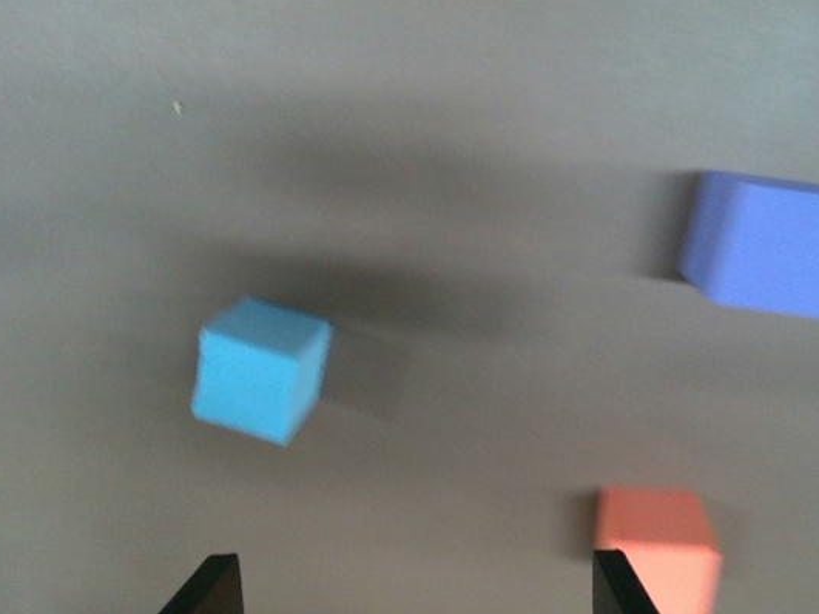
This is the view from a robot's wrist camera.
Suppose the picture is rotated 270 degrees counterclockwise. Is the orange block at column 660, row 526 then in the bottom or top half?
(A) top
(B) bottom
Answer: (B) bottom
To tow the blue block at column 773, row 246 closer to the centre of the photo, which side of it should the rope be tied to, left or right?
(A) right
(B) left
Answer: (B) left
